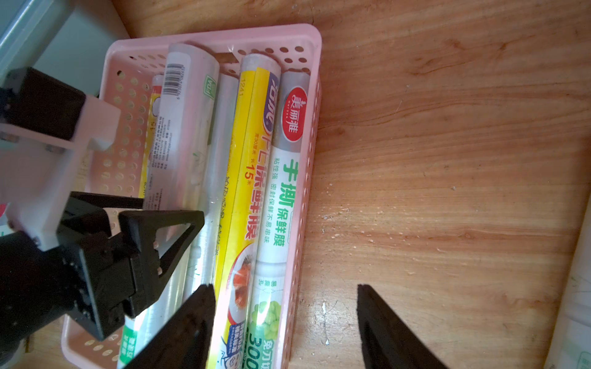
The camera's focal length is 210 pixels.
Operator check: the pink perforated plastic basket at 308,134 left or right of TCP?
right
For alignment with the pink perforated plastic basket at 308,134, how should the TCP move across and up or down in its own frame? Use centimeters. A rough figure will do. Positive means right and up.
(1, 4)
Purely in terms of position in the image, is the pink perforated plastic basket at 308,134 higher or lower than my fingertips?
higher
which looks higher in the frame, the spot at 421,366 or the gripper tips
the gripper tips
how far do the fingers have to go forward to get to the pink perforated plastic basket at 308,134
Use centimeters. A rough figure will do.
10
